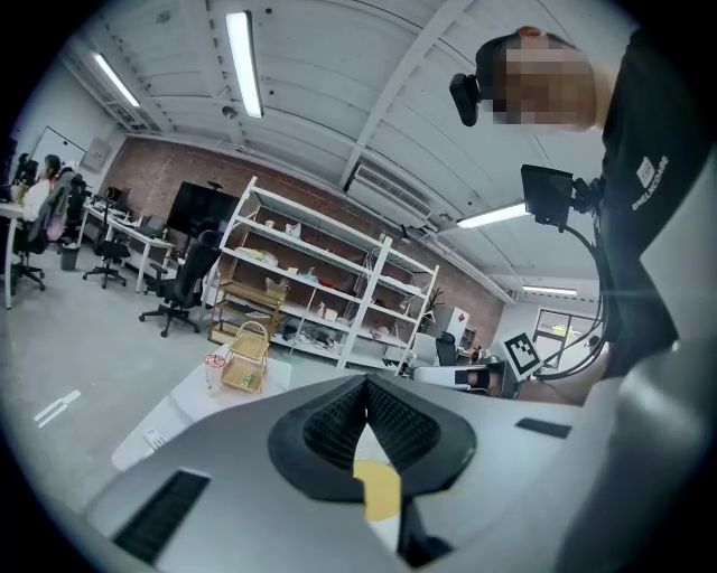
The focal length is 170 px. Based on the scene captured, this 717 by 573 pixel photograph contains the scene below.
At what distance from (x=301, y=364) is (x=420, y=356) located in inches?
71.75

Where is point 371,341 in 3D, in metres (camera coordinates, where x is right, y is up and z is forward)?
(0.195, -0.965, 2.982)

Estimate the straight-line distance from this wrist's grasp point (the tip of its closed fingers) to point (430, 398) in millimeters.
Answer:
43

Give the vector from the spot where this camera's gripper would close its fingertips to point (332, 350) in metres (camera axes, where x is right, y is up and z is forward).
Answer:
(-0.398, -0.798, 2.109)

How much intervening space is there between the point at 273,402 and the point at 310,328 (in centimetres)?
257.5

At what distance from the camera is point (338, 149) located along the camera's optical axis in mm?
1947

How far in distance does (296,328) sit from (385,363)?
1540 millimetres

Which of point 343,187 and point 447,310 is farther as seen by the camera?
point 447,310

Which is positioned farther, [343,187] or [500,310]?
[500,310]

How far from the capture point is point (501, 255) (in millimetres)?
2734

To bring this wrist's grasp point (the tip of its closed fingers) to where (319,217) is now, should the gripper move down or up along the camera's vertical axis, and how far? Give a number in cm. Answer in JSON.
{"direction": "up", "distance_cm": 95.4}

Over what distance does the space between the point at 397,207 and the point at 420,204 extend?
1.179 ft

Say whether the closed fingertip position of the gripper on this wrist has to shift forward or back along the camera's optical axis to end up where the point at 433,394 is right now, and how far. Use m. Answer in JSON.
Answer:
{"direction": "back", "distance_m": 0.025}

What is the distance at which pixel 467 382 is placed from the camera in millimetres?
186

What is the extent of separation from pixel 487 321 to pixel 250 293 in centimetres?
539.6

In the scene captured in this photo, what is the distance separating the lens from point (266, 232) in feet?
6.449

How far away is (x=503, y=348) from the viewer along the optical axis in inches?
7.08

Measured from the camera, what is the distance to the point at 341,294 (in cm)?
216.4

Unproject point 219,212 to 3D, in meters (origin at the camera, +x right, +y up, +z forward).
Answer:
(-1.898, 1.035, 1.755)

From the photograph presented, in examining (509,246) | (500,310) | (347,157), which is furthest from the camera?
(500,310)

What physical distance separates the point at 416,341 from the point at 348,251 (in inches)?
73.00

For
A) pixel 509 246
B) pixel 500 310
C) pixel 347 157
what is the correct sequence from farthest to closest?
pixel 500 310 > pixel 509 246 > pixel 347 157

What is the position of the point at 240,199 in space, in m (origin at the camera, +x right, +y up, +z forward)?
(-1.575, 1.172, 1.785)

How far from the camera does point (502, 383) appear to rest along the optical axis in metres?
0.161

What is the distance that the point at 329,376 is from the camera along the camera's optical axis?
76.34 inches

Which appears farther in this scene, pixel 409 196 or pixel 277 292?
pixel 409 196

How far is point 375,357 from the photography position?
9.074 ft
